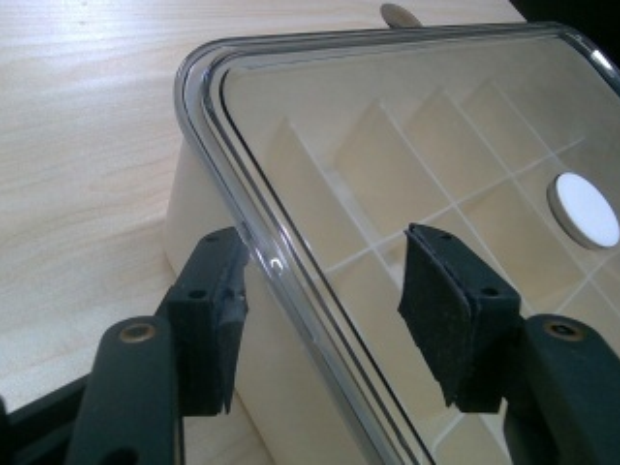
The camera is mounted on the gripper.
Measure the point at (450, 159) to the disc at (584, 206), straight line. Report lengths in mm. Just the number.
78
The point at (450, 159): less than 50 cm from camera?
yes
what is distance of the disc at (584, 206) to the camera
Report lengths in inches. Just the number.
9.0
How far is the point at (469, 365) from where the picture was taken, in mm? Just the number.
75
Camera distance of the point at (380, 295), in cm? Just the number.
15.5
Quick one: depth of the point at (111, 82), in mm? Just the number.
202
